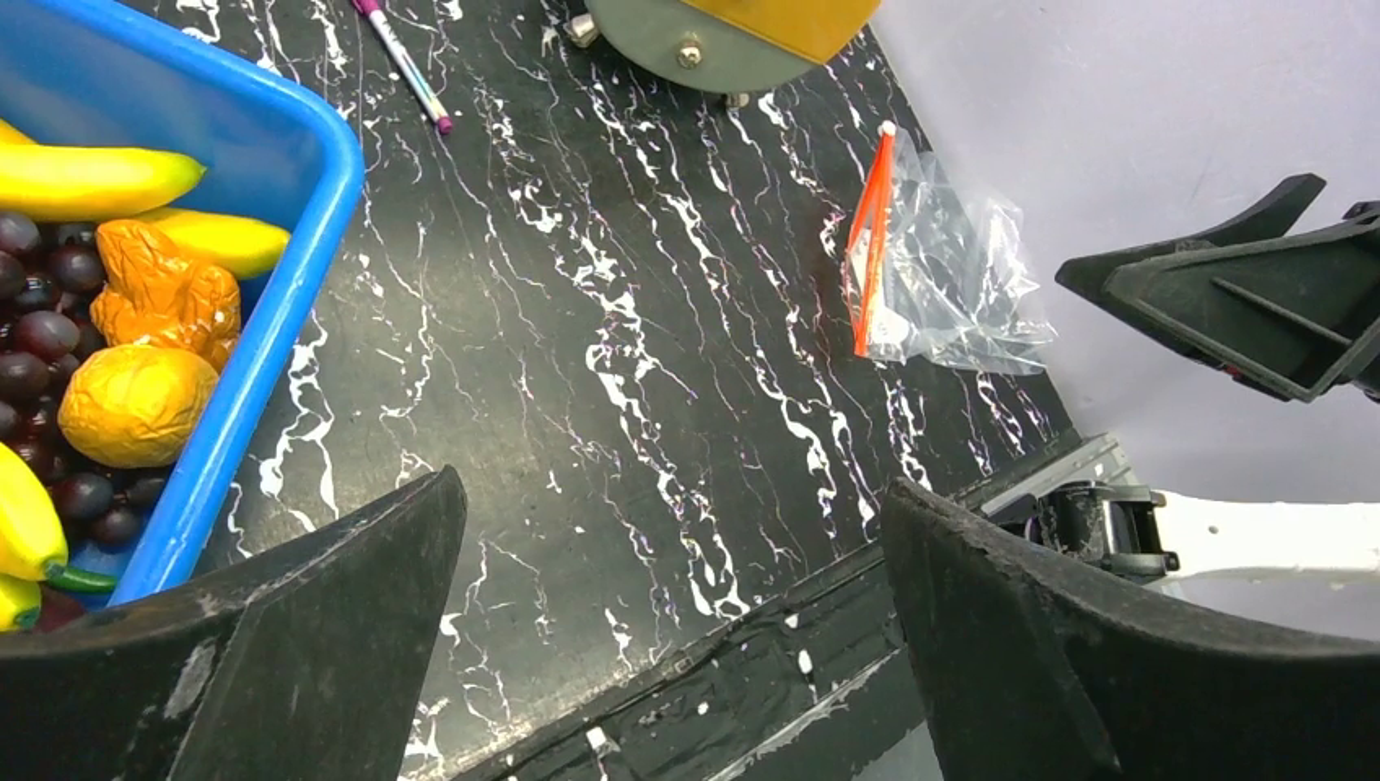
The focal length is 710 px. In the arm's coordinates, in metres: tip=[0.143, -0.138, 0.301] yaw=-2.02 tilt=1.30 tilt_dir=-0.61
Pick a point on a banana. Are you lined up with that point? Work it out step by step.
Banana: at (64, 183)
Where the gripper would land if lowered straight down: (407, 605)
Gap right in the picture ≈ -0.182 m
Gap up in the picture ≈ 0.164 m
Picture right, in the arm's axes = (cos(yaw), sin(yaw)) = (cos(-2.02), sin(-2.02)) = (-0.434, -0.901)
Picture up, in the arm's axes = (-sin(yaw), cos(yaw)) = (0.901, -0.434)
Move = gap right × picture right + gap up × picture up = -0.182 × (-0.434, -0.901) + 0.164 × (0.901, -0.434) = (0.227, 0.093) m
Goal = tip + move = (0.143, -0.138) + (0.227, 0.093) = (0.370, -0.045) m
Length of the move = √(0.227² + 0.093²) = 0.245 m
Lined up (within 0.02 m)? 0.245 ≥ 0.02, so no
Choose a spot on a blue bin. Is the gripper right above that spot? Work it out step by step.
Blue bin: at (113, 82)
Where the gripper would land if lowered straight down: (407, 605)
Gap right in the picture ≈ -0.174 m
Gap up in the picture ≈ 0.210 m
Picture right, in the arm's axes = (cos(yaw), sin(yaw)) = (cos(-2.02), sin(-2.02)) = (-0.434, -0.901)
Picture up, in the arm's axes = (-sin(yaw), cos(yaw)) = (0.901, -0.434)
Move = gap right × picture right + gap up × picture up = -0.174 × (-0.434, -0.901) + 0.210 × (0.901, -0.434) = (0.265, 0.066) m
Goal = tip + move = (0.143, -0.138) + (0.265, 0.066) = (0.408, -0.072) m
Length of the move = √(0.265² + 0.066²) = 0.273 m
Lined up (within 0.02 m)? 0.273 ≥ 0.02, so no
